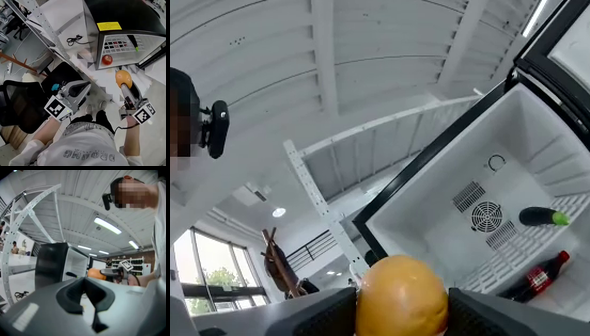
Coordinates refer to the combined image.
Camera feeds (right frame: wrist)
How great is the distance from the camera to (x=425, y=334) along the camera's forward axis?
5.3 cm

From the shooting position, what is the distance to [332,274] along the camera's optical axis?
5151 mm

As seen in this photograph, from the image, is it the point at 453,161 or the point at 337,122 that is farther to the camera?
the point at 337,122

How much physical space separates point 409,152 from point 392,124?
1.785 feet

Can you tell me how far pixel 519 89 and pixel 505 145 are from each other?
0.615 feet

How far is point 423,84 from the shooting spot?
2.51 metres

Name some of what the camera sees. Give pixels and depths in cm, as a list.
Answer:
- orange [402,312]: 5.9 cm
- open fridge [509,192]: 34.3 cm

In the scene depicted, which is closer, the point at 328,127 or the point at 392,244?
the point at 392,244

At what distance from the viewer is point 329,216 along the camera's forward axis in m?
0.65

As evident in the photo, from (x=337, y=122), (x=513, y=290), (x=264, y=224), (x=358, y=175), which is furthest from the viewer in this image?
(x=264, y=224)

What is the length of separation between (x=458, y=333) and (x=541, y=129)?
0.35m

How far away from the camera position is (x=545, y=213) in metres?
0.21

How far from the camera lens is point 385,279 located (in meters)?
0.08

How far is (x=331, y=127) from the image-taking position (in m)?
1.84

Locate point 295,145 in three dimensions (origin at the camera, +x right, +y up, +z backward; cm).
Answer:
(-88.0, 25.9, -166.8)

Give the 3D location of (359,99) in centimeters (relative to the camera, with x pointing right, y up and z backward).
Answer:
(-26.3, 86.9, -207.7)

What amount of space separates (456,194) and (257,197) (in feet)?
18.08

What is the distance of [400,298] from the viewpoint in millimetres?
64
